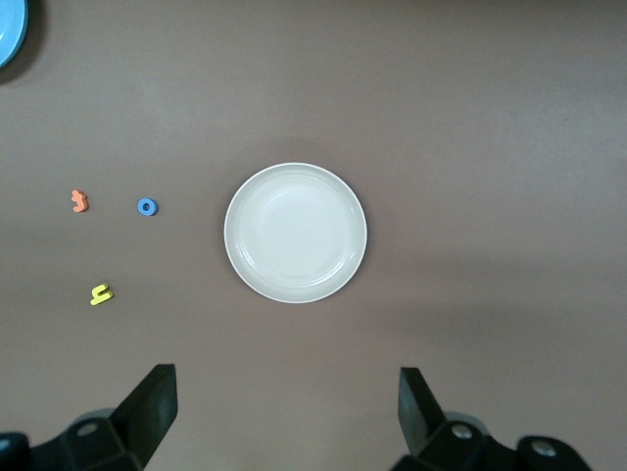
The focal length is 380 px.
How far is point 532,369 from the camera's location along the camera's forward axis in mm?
576

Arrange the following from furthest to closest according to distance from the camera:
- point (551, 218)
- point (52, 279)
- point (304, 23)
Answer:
point (52, 279) → point (551, 218) → point (304, 23)

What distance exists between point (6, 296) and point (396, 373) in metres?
0.615

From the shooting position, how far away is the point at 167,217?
553mm

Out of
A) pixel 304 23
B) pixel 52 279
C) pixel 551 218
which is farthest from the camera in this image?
pixel 52 279

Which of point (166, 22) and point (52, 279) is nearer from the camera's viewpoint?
point (166, 22)

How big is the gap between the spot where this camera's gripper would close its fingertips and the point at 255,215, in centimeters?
39.6

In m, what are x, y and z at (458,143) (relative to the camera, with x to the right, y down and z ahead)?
(0.198, -0.129, 0.523)

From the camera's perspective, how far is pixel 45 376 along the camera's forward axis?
1.984 ft

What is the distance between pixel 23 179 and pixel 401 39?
1.879 feet

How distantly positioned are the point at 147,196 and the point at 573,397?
2.342ft

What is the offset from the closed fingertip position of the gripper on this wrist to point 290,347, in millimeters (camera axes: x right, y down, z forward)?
(-28, 110, 418)

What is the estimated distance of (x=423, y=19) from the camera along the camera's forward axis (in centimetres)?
49.8

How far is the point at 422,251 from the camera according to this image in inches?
21.66

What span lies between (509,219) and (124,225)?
55.9 cm

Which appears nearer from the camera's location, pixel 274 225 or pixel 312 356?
pixel 274 225

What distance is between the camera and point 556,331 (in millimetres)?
564

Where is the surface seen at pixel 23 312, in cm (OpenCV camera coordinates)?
(-45.7, 11.8, 58.6)

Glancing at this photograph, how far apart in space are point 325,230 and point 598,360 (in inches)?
18.10

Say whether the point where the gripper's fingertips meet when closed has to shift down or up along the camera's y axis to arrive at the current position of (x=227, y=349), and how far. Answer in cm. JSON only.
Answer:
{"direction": "down", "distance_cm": 11.5}

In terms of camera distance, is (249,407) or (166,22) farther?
(249,407)

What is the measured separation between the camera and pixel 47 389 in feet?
1.997

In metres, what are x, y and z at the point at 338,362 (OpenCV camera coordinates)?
(0.035, 0.193, 0.584)

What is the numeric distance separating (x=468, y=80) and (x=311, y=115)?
21.8 centimetres

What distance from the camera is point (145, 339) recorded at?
58.8 cm

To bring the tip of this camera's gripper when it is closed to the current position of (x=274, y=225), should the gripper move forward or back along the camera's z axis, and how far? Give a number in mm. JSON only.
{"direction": "forward", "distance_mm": 381}

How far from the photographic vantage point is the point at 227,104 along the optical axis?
0.523 meters
